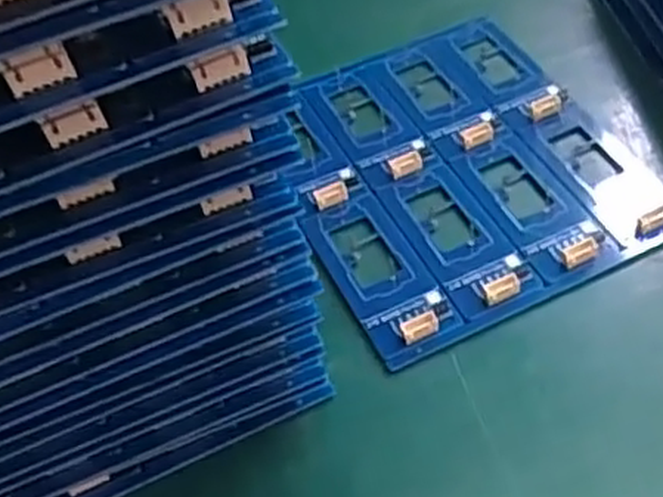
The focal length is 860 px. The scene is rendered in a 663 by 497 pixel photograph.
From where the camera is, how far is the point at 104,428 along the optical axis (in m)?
0.322

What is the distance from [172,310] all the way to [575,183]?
8.64 inches

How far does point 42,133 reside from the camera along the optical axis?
232 mm

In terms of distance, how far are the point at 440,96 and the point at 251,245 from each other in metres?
0.218

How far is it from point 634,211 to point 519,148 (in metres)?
0.069

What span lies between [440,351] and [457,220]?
0.245 feet

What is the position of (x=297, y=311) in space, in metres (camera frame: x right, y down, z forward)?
(-0.012, 0.023, 0.312)

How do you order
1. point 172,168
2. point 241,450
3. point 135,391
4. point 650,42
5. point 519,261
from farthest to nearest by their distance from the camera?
point 650,42
point 519,261
point 241,450
point 135,391
point 172,168

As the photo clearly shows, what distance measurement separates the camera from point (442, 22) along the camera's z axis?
540 millimetres

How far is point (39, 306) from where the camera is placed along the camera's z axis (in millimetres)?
258

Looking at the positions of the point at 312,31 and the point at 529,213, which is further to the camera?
the point at 312,31

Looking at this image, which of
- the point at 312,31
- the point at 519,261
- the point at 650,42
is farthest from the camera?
the point at 312,31

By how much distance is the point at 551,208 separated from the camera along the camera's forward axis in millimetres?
407

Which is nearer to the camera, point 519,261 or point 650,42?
point 519,261

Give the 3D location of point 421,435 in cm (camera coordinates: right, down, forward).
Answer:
(3.6, 7.5, 34.2)

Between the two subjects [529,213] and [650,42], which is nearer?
[529,213]

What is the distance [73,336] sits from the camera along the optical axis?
0.278 metres

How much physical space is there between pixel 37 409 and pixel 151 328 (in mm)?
48

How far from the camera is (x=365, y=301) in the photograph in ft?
1.261

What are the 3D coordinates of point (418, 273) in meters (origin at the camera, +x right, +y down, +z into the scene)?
(0.040, 0.011, 0.392)

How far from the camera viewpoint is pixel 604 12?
1.626 ft

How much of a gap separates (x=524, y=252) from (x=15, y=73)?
246 millimetres

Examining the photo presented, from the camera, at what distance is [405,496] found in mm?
327
